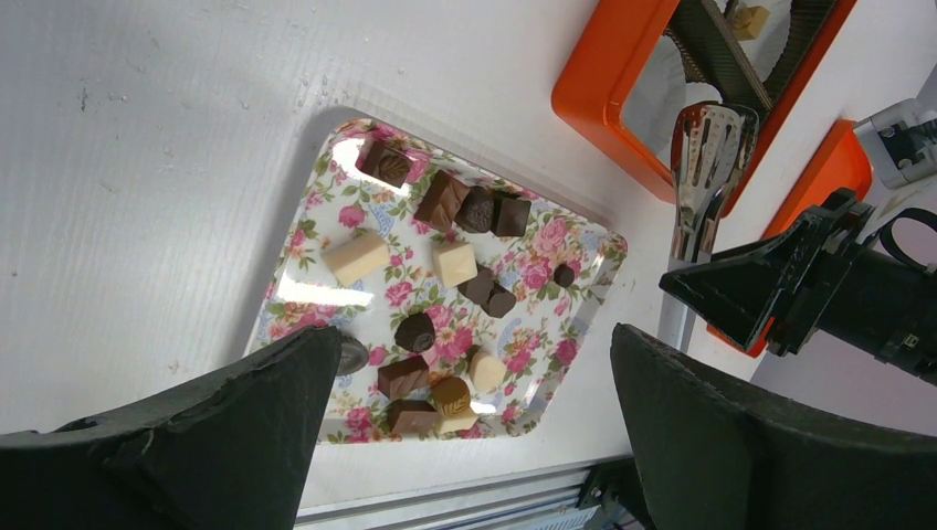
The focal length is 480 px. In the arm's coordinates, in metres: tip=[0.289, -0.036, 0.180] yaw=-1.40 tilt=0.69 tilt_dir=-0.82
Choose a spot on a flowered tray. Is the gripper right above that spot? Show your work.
Flowered tray: at (349, 203)
Spot straight below the gripper: (307, 184)
Offset right in the image ≈ 0.023 m
Offset up in the image ≈ -0.016 m
Image right, in the arm's axes = (cos(yaw), sin(yaw)) = (cos(-1.40), sin(-1.40)) = (0.170, -0.985)
Image up, in the arm's axes = (-sin(yaw), cos(yaw)) = (0.985, 0.170)
Move = offset right * image right + offset up * image up = 0.023 * (0.170, -0.985) + (-0.016) * (0.985, 0.170) = (-0.012, -0.025) m
Goal = tip + move = (0.289, -0.036) + (-0.012, -0.025) = (0.277, -0.061) m
Length of the move = sqrt((-0.012)^2 + (-0.025)^2) = 0.028 m
Lined up (within 0.02 m)? 0.028 >= 0.02, so no
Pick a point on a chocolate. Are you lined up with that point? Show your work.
Chocolate: at (446, 192)
Spot straight below the gripper: (307, 184)
Offset right in the image ≈ 0.082 m
Offset up in the image ≈ -0.018 m
Image right, in the arm's axes = (cos(yaw), sin(yaw)) = (cos(-1.40), sin(-1.40)) = (0.170, -0.985)
Image up, in the arm's axes = (-sin(yaw), cos(yaw)) = (0.985, 0.170)
Move = offset right * image right + offset up * image up = 0.082 * (0.170, -0.985) + (-0.018) * (0.985, 0.170) = (-0.004, -0.084) m
Goal = tip + move = (0.289, -0.036) + (-0.004, -0.084) = (0.285, -0.120) m
Length of the move = sqrt((-0.004)^2 + (-0.084)^2) = 0.084 m
Lined up (within 0.02 m)? 0.084 >= 0.02, so no
